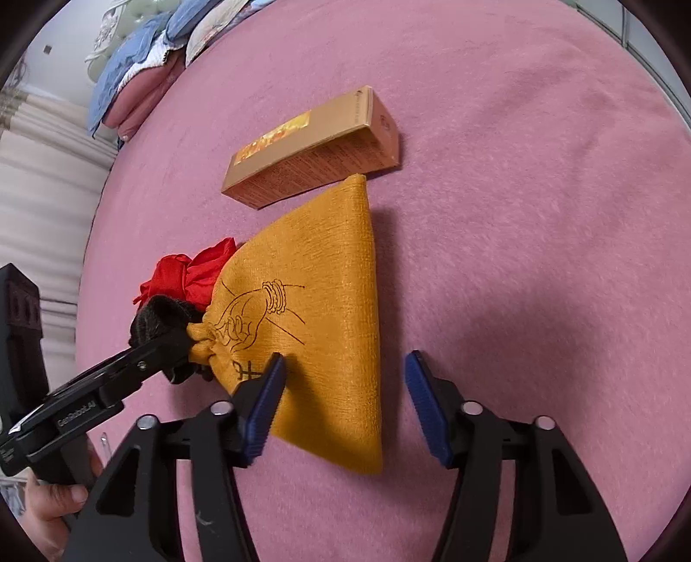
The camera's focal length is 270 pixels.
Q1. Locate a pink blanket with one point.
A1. (518, 215)

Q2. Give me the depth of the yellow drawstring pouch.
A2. 0.119m

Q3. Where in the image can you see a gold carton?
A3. (315, 146)

